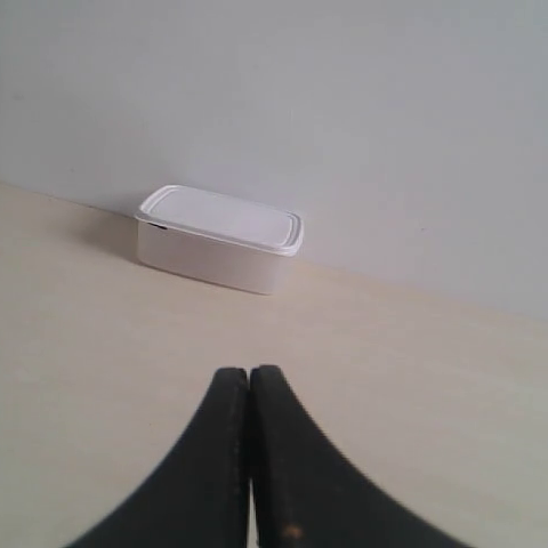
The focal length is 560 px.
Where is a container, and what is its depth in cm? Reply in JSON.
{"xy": [216, 239], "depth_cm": 60.7}
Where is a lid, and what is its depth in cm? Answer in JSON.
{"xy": [188, 210], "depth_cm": 65.2}
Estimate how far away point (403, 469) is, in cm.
41.7
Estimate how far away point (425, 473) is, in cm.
41.9
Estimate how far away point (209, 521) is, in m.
0.07
